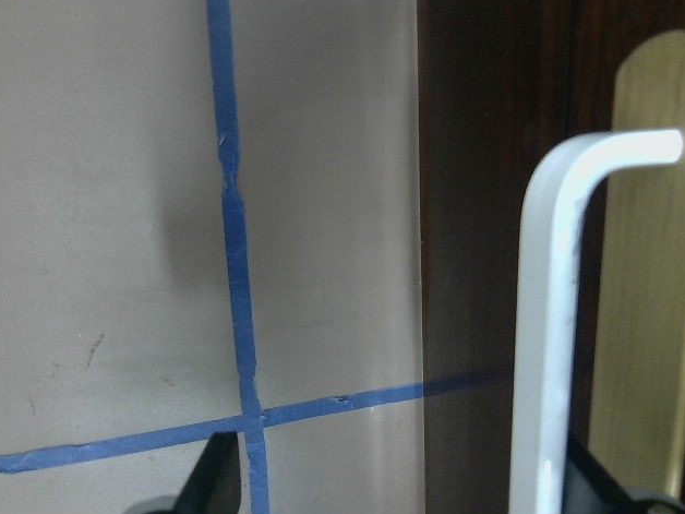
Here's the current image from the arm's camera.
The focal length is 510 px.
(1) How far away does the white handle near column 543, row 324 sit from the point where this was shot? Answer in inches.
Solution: Estimated at 5.0 in.
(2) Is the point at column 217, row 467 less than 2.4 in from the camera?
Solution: no
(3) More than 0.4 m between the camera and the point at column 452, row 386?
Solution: no
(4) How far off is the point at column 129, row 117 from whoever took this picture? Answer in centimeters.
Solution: Roughly 22.6 cm.
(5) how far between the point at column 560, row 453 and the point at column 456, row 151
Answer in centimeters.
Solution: That's roughly 13.6 cm.
